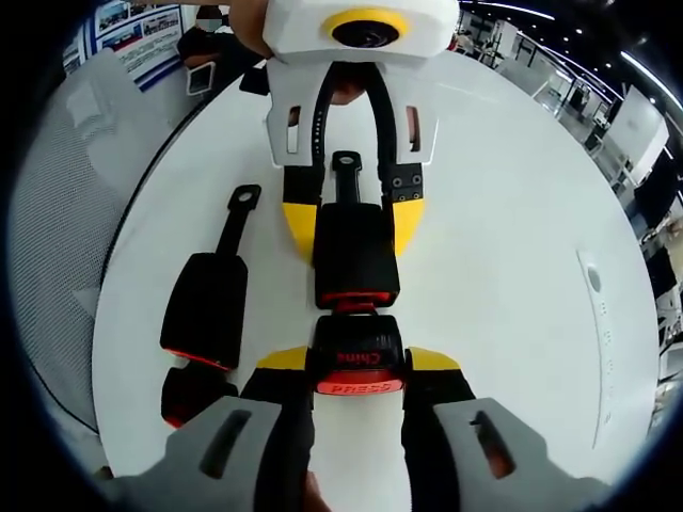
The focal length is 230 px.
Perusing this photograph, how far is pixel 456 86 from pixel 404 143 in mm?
483

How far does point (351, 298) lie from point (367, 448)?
9.8 centimetres

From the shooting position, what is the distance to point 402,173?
11.9 cm

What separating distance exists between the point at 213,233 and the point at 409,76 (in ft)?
0.593

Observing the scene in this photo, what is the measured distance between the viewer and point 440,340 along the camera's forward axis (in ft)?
0.450

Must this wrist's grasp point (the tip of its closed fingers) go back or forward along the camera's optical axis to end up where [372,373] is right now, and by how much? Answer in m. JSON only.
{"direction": "back", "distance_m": 0.025}

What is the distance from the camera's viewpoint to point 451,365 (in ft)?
0.268

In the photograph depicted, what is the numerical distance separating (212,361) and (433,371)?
11.4 cm

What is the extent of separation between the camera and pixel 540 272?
170mm

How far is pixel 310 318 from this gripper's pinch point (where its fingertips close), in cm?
3.9

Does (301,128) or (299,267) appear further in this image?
(299,267)

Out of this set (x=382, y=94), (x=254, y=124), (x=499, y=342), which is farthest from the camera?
(x=254, y=124)

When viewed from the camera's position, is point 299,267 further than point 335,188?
No

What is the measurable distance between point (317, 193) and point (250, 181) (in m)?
0.116

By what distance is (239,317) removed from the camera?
4.99 inches

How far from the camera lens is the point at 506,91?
487mm

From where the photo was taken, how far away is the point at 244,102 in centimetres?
29.1

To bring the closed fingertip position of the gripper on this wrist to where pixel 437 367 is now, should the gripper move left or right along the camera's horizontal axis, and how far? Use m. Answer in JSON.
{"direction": "right", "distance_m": 0.033}

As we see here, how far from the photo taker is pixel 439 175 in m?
0.213

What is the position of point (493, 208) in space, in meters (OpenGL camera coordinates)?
(0.152, 0.049, -0.201)

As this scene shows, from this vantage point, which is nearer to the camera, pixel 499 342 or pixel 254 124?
pixel 499 342

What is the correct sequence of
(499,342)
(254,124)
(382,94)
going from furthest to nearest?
(254,124), (499,342), (382,94)

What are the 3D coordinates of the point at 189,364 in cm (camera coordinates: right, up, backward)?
(-10.3, -7.0, -10.6)

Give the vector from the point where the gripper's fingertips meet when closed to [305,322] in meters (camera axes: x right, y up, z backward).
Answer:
(-0.032, 0.019, -0.013)

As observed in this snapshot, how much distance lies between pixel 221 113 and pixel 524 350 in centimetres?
49.3

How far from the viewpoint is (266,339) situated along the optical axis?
0.131 metres

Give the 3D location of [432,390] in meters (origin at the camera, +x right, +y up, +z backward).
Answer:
(0.030, -0.050, -0.068)
